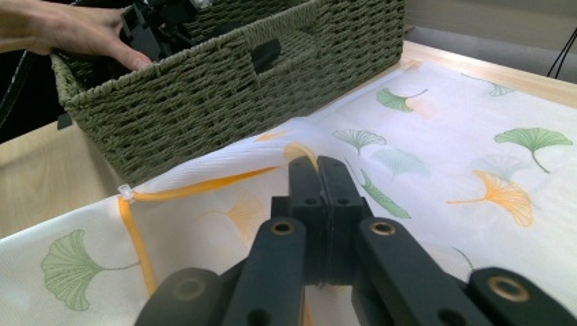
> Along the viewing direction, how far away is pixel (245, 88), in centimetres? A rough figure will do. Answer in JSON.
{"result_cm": 28}
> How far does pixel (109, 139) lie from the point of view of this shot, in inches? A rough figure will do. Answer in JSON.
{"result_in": 9}
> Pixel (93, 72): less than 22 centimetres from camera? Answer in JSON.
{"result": false}
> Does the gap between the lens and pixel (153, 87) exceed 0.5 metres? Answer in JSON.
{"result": false}
